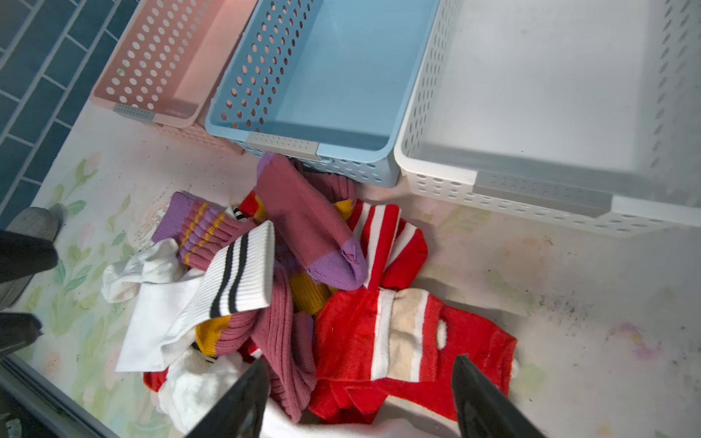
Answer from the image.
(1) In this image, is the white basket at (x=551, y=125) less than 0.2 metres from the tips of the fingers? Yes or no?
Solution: no
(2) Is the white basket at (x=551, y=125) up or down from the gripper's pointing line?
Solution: up
